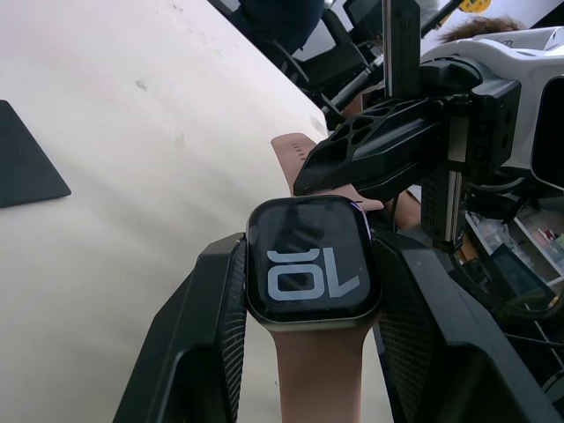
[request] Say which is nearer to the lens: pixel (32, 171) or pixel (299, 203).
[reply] Pixel (299, 203)
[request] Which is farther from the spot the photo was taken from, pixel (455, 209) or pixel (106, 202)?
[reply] Pixel (106, 202)
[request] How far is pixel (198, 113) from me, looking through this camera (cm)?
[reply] About 30.6cm
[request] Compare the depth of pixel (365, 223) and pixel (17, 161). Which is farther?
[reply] Pixel (17, 161)
